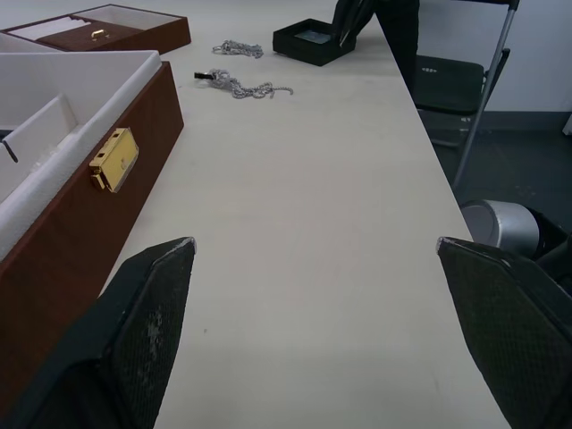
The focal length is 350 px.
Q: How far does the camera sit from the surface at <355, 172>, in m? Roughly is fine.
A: Around 0.23 m.
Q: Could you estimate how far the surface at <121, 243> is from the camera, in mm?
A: 182 mm or so.
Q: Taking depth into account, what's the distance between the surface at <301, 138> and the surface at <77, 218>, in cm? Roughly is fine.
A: Just about 16 cm.
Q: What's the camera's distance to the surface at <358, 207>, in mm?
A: I'd say 204 mm.
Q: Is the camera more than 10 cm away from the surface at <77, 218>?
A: Yes.
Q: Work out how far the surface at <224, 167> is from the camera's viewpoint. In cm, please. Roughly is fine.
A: The camera is 24 cm from the surface at <224, 167>.
